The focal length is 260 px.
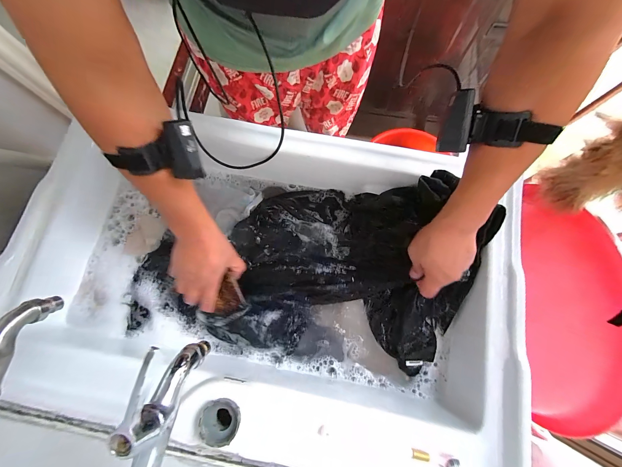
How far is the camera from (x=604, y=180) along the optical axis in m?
0.404

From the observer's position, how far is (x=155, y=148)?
0.321m

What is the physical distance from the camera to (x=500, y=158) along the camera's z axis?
0.995 ft

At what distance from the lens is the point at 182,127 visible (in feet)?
1.039

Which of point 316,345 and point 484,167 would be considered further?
point 316,345

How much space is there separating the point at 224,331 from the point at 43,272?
316 mm

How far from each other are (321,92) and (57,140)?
86.0cm

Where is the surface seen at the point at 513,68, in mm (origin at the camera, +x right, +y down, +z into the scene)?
(207, -168, 269)

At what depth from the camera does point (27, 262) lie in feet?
1.397

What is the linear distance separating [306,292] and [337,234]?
0.128 m

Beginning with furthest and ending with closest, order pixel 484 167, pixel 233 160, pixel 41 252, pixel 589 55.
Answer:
pixel 233 160, pixel 41 252, pixel 484 167, pixel 589 55

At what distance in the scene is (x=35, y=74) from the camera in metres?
0.610

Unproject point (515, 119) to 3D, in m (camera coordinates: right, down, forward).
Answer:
(0.219, -0.122, 0.282)

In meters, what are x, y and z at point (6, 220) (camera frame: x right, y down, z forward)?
(-0.791, -0.034, 0.685)

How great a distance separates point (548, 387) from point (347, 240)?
1.510ft

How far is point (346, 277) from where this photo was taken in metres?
0.488

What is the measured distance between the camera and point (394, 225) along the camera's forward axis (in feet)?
1.603

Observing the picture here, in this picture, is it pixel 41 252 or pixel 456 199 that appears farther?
pixel 41 252

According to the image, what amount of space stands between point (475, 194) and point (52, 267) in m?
0.668

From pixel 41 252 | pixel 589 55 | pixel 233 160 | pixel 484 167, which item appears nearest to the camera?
pixel 589 55

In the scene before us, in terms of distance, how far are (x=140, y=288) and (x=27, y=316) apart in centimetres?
26.7

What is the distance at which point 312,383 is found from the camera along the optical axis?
0.465 meters

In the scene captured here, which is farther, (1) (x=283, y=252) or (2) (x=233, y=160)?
(2) (x=233, y=160)
